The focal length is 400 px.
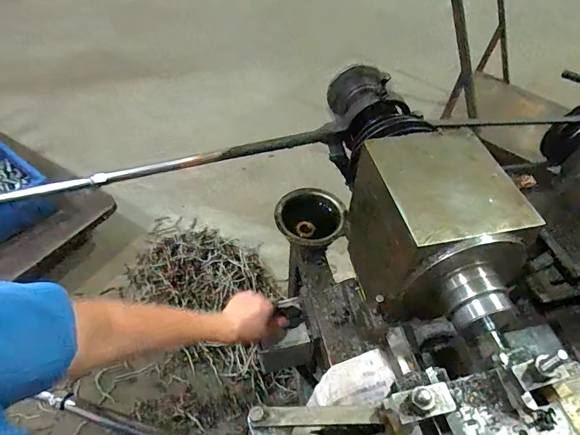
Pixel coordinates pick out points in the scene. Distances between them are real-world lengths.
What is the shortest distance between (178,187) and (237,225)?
0.37m

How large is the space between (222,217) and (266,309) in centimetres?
121.1

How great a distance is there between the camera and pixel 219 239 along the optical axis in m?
1.51

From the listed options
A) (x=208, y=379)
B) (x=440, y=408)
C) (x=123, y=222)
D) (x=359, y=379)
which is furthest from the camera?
(x=123, y=222)

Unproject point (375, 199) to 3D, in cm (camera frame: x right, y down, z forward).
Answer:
(11.5, -2.5, 53.4)

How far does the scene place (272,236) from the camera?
5.689 feet

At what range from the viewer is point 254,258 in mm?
1523

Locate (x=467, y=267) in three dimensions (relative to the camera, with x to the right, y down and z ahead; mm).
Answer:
(196, 55, 435)

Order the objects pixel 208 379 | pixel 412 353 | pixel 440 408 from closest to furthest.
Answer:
pixel 440 408, pixel 412 353, pixel 208 379

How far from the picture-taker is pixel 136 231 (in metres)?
1.72

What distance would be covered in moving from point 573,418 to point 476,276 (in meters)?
0.19

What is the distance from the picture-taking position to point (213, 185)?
190.5 cm

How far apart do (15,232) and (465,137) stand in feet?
4.70

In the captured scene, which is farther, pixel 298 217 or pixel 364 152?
pixel 298 217

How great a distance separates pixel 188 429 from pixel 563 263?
1.12 meters

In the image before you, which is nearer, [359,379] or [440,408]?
[440,408]

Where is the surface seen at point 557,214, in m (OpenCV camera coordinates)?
(0.400, -0.005, 0.581)

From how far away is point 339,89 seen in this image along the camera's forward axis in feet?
2.27

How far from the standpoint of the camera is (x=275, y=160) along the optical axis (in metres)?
1.83

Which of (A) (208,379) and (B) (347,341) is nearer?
(B) (347,341)

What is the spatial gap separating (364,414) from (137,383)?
1.10 metres

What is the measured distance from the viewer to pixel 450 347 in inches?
21.38

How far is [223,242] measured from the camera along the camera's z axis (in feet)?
5.04
